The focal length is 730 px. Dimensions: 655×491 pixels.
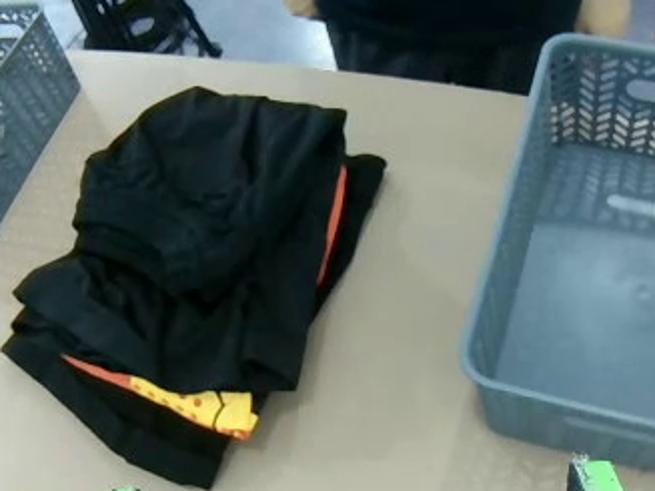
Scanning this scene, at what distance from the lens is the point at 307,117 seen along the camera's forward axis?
55.5 centimetres

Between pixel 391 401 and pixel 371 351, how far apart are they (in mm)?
46

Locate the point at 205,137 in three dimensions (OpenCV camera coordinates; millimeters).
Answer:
(-101, -89, 592)

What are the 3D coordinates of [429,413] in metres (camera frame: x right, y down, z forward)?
(0.077, 0.128, 0.540)

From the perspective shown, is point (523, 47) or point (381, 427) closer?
point (381, 427)

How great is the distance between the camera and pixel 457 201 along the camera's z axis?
635 mm

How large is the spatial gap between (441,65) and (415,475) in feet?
1.89

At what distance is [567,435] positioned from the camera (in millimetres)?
465

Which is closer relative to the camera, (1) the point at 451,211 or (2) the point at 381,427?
(2) the point at 381,427

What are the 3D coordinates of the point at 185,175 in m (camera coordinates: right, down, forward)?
(-0.115, -0.057, 0.578)

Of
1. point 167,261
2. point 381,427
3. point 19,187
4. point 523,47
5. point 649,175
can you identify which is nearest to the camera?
point 167,261

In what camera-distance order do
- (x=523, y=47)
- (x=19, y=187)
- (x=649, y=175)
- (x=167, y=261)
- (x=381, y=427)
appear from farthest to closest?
1. (x=523, y=47)
2. (x=19, y=187)
3. (x=649, y=175)
4. (x=381, y=427)
5. (x=167, y=261)

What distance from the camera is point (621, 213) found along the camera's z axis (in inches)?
23.18

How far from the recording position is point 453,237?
2.025 feet

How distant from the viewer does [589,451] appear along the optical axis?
477mm

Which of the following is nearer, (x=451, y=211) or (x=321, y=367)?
(x=321, y=367)

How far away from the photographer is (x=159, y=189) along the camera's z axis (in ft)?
1.88

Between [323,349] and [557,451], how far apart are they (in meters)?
0.20

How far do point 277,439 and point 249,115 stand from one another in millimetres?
257

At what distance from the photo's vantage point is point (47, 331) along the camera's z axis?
1.800 feet

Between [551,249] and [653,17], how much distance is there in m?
1.67

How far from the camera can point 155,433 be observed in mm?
543

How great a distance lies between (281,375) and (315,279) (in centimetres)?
8.3
